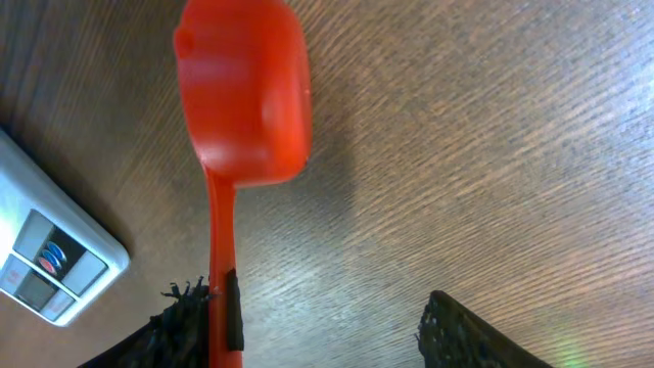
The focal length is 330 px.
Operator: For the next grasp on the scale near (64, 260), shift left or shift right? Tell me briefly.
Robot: Left for the scale near (64, 260).
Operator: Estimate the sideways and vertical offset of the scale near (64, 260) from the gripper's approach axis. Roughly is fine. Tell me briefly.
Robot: Shift 177 millimetres left and 69 millimetres down.
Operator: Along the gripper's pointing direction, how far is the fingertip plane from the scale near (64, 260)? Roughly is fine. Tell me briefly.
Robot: The scale near (64, 260): 108 millimetres.
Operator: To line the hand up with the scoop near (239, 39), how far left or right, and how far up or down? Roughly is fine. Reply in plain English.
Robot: Needs 22 millimetres left and 70 millimetres up to point at the scoop near (239, 39).
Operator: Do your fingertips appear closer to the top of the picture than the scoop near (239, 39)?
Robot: No.
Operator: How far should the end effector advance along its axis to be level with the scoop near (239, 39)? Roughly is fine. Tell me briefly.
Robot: Something like 22 millimetres.
